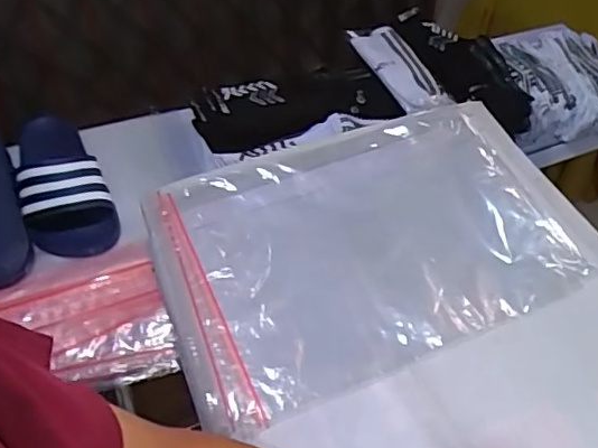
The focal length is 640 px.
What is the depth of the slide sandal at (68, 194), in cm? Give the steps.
Endpoints: (39, 117), (86, 257)
Real span ≈ 18.8 cm
Span in the image = √((86 − 39)² + (257 − 117)²) = 148 px
Distance = focal length × real span / span in the image = 640 × 18.8 / 148 = 81.3 cm
